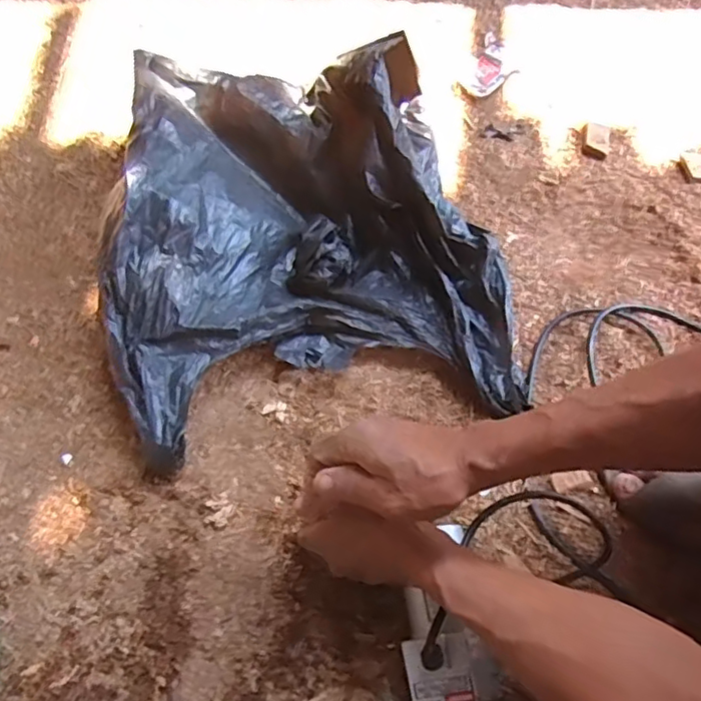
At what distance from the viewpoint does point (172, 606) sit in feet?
1.750

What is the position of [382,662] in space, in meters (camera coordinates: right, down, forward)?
(0.028, 0.275, 0.526)

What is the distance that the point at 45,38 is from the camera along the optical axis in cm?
85.4

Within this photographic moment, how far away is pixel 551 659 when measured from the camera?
36.6cm

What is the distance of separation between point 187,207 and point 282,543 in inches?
13.74

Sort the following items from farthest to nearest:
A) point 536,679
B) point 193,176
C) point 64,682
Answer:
point 193,176, point 64,682, point 536,679

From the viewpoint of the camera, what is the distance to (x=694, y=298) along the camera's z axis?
70.1 cm

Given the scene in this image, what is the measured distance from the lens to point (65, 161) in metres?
0.761

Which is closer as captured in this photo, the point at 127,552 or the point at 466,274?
the point at 127,552

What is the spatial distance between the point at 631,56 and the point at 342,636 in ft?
3.055

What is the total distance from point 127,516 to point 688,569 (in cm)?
52.6

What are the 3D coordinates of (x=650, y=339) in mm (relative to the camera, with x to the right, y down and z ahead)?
(336, -12, 668)

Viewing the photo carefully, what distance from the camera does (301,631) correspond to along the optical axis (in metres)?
0.532

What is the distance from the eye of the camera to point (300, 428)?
0.622 metres

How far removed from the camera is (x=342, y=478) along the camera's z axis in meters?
0.435

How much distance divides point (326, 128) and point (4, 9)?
549mm

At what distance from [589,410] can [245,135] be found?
507mm

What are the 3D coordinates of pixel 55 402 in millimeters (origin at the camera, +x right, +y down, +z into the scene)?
(-307, 54, 620)

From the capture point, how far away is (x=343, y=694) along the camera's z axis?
0.510 m

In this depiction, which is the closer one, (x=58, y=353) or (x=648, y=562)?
(x=648, y=562)

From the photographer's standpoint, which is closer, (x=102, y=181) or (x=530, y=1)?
(x=102, y=181)

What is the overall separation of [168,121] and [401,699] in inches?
24.06

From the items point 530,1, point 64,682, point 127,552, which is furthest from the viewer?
point 530,1
